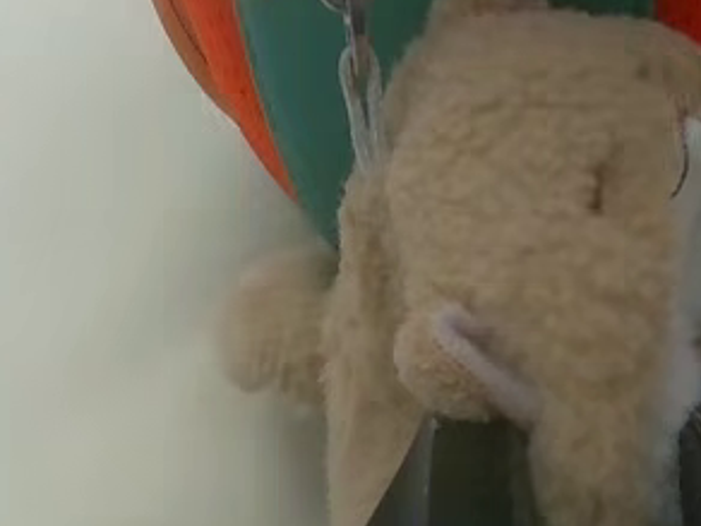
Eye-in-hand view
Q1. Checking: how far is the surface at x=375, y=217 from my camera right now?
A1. Looking through the camera, the surface at x=375, y=217 is about 0.10 m away.

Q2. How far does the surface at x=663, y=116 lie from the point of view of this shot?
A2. The depth at the surface at x=663, y=116 is 0.09 m.

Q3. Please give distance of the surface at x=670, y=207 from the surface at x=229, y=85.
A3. The straight-line distance between the surface at x=670, y=207 and the surface at x=229, y=85 is 0.07 m.

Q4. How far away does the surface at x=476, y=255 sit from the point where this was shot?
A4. The surface at x=476, y=255 sits 0.08 m from the camera.

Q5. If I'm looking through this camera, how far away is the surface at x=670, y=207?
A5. The estimated depth of the surface at x=670, y=207 from the camera is 0.08 m.

